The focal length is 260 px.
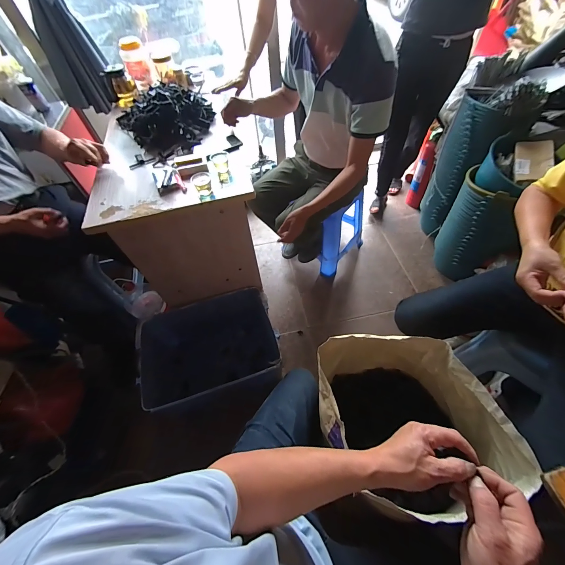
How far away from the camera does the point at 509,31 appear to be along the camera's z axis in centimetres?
130.3

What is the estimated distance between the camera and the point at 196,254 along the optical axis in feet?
3.143

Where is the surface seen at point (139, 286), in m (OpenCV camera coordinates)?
(-0.721, 0.016, 1.347)

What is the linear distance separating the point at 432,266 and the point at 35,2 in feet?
6.942

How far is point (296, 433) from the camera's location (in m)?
0.595

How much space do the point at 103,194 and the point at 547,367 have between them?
130.3cm

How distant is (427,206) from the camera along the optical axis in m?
1.460

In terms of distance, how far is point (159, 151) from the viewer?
0.867 m

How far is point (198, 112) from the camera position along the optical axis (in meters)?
0.974

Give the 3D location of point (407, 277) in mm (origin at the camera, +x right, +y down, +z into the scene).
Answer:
(684, -32, 1437)

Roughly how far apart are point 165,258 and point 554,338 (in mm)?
1165

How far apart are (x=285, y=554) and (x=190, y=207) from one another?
2.431 feet

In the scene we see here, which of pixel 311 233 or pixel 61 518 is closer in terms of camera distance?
pixel 61 518

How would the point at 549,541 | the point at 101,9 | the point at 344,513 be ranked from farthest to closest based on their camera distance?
the point at 101,9
the point at 549,541
the point at 344,513

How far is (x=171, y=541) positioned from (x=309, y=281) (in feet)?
4.253

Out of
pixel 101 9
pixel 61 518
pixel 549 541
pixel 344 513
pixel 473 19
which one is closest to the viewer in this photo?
pixel 61 518

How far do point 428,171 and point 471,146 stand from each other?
0.392 metres

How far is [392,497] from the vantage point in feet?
1.923

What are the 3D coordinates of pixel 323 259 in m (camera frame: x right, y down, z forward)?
(0.221, -0.129, 1.417)

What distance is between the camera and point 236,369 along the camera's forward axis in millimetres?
1280

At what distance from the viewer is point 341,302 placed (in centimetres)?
137.8

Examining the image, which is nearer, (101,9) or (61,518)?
(61,518)

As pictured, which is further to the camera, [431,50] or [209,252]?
[431,50]
